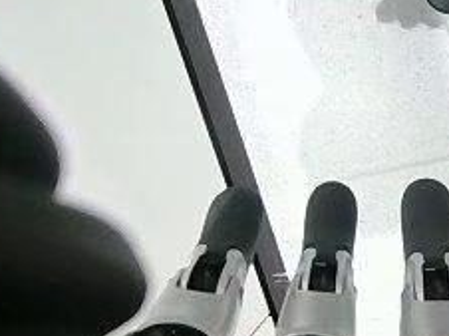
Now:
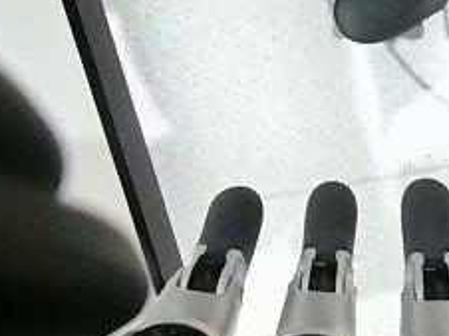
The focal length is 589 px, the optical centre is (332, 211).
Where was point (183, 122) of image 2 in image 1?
[273, 105]
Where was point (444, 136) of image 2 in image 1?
out of view
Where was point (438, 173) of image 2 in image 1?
out of view
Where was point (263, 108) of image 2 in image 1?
[351, 87]
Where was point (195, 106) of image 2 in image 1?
[284, 88]
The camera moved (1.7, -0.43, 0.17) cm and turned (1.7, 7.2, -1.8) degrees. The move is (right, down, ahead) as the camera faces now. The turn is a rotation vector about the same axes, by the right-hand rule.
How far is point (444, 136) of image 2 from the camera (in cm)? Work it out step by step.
Same point in image 1: out of view, so can't triangulate
Depth by eye ≈ 55.1 cm
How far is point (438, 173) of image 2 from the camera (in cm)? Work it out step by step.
Same point in image 1: out of view, so can't triangulate
Depth by eye ≈ 56.2 cm
